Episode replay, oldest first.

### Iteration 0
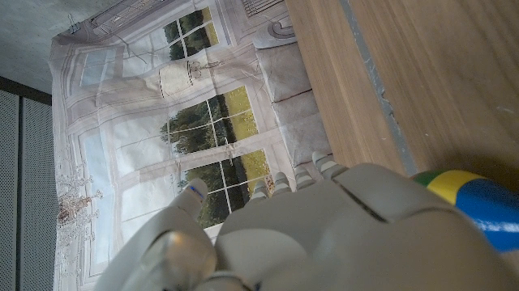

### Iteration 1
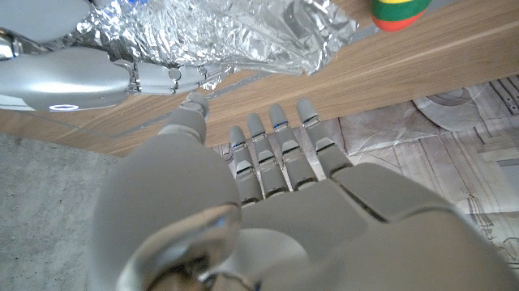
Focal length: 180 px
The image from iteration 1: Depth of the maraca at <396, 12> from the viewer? Approx. 18.0 cm.
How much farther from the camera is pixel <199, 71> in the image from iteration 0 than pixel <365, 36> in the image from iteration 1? 31.7 cm.
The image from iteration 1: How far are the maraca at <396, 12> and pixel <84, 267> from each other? Approx. 103.6 cm.
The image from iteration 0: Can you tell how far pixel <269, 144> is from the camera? Approx. 50.2 cm.
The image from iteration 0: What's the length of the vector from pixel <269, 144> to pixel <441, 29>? Approx. 38.5 cm.
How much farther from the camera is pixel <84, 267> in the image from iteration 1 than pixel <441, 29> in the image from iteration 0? 51.6 cm.
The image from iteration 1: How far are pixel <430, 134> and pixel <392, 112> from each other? Approx. 8.9 cm.
